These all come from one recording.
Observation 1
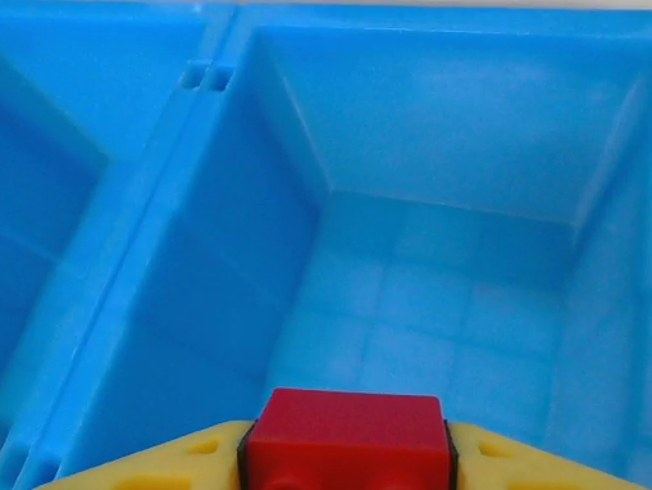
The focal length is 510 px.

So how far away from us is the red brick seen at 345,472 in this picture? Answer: Roughly 0.074 m.
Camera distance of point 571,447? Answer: Roughly 0.168 m.
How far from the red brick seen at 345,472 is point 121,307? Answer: Roughly 0.099 m.
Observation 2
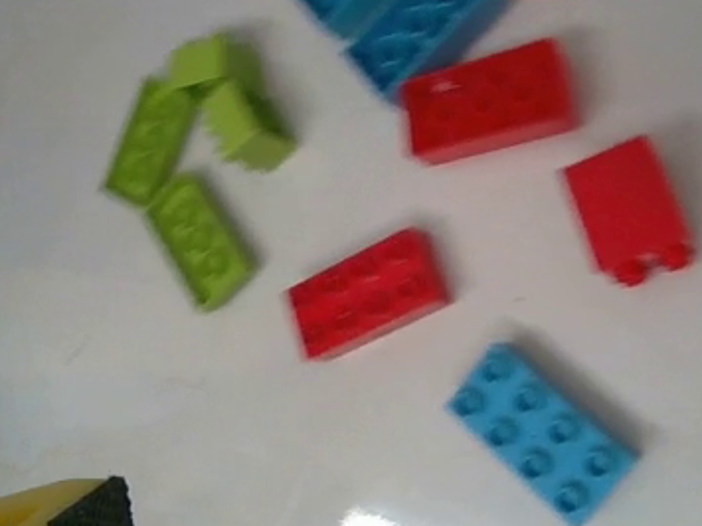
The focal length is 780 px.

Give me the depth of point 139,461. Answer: Roughly 0.390 m.
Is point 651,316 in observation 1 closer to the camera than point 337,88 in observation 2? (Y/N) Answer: Y.
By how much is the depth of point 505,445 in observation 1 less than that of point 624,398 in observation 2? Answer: 0.194 m.
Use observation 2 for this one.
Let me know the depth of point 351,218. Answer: Roughly 0.341 m.
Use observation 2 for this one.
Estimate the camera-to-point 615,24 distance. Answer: Roughly 0.288 m.
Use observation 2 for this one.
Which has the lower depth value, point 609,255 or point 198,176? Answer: Point 609,255.
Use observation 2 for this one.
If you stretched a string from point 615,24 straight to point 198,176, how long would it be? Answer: Roughly 0.209 m.
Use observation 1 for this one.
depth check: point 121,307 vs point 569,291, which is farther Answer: Point 569,291.
